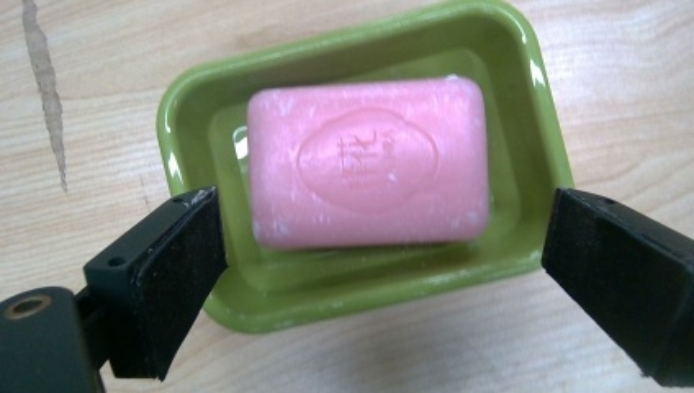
What would you say the width of the pink soap bar is (millimeters)? Leave out the unit.
=> 51
How long does the pink soap bar measure from end to end (millimeters)? Leave out the unit.
=> 76
Please report the distance between the lens and the green soap dish. Use millimeters. Leave out the unit.
=> 121
